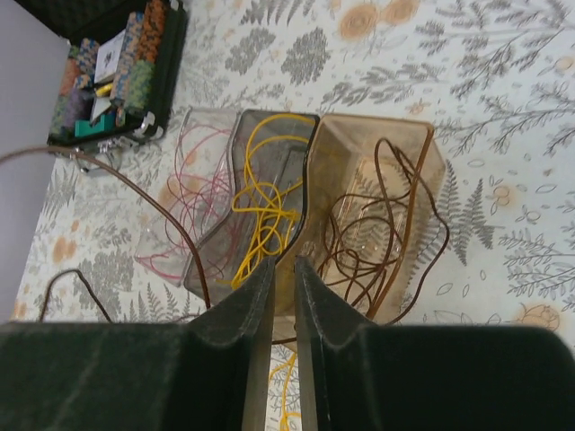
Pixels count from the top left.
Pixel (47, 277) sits 585 millimetres from the camera.
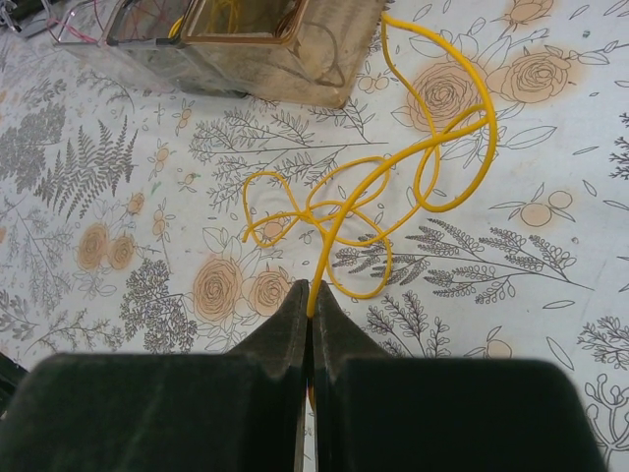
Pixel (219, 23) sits 228 millimetres from the camera.
